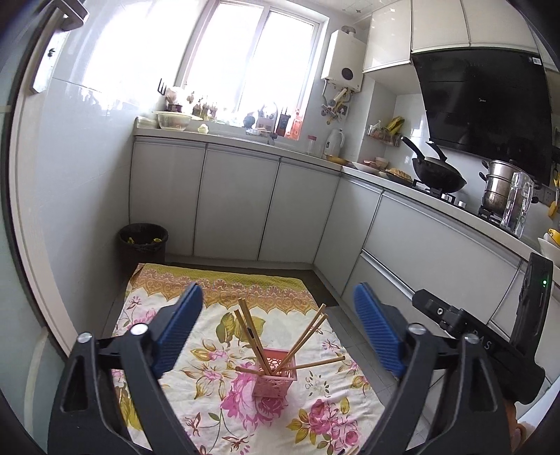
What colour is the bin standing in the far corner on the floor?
Black
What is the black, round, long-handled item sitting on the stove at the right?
A wok
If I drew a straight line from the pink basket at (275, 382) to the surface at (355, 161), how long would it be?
about 158.3 cm
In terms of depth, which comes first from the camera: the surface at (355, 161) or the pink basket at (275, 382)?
the pink basket at (275, 382)
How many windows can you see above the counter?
One
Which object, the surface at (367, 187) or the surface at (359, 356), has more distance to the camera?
the surface at (367, 187)
